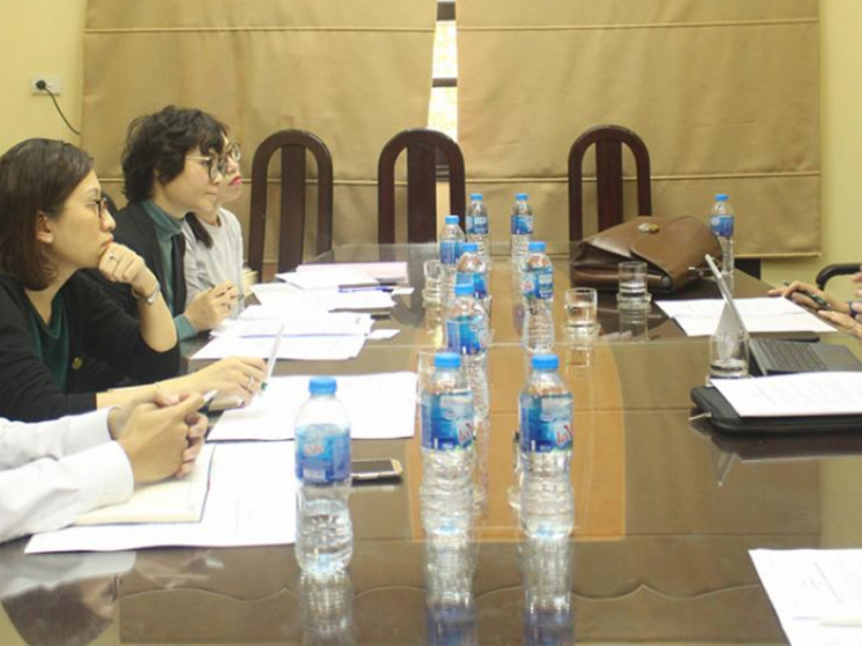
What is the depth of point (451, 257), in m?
2.963
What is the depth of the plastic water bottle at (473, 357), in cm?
179.3
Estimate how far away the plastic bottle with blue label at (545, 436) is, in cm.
128.0
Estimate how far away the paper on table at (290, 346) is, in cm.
234.2
